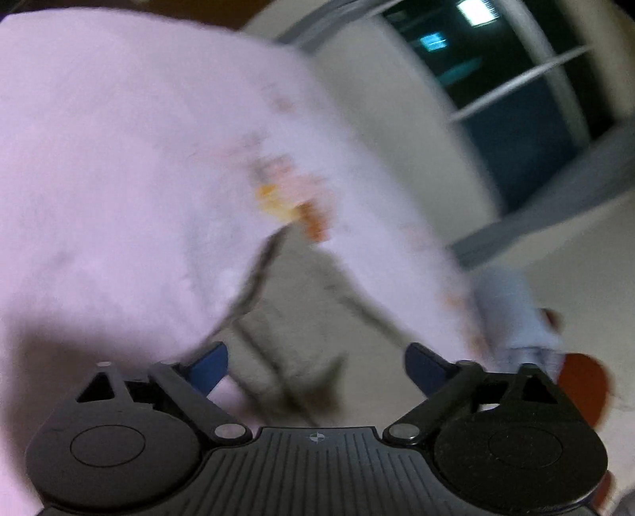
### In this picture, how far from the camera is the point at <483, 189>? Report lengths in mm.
Around 1623 mm

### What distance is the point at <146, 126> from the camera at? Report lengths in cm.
Around 16.2 cm

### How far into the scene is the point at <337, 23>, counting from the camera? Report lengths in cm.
Around 109.2 cm

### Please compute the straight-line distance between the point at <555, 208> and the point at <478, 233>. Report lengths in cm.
Around 59.7 cm

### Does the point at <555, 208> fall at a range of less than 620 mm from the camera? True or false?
False

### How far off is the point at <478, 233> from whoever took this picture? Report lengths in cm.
Around 177.2 cm

